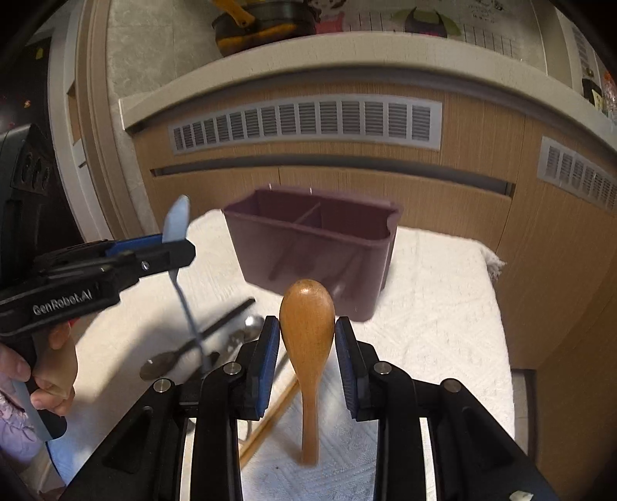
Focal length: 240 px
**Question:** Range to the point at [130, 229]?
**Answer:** 590 mm.

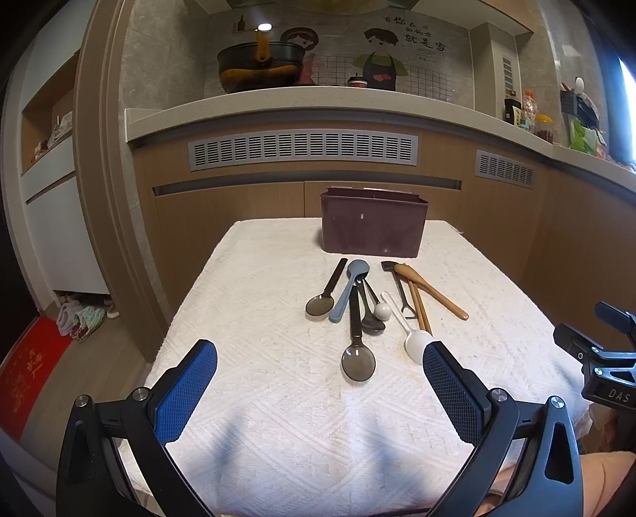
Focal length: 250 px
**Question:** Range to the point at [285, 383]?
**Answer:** 211 mm.

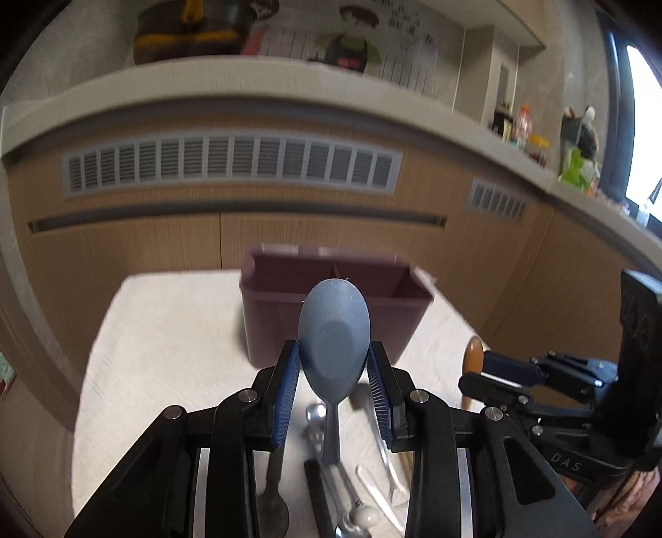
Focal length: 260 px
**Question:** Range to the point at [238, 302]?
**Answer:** 338 mm.

